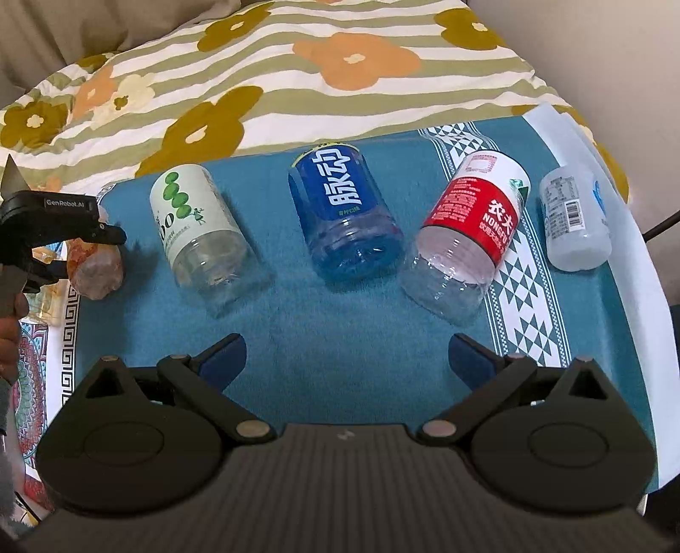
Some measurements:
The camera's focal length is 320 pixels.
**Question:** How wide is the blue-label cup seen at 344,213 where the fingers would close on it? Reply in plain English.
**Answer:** The blue-label cup seen at 344,213 has a width of 5.8 cm.

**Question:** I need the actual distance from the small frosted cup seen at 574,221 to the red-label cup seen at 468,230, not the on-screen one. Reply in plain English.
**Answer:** The estimated distance from the red-label cup seen at 468,230 to the small frosted cup seen at 574,221 is 9.8 cm.

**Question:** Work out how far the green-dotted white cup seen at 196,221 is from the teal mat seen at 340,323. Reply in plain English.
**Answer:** The teal mat lies at a distance from the green-dotted white cup seen at 196,221 of about 12.7 cm.

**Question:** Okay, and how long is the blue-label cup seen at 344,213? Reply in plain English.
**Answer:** At full length, the blue-label cup seen at 344,213 measures close to 10.8 cm.

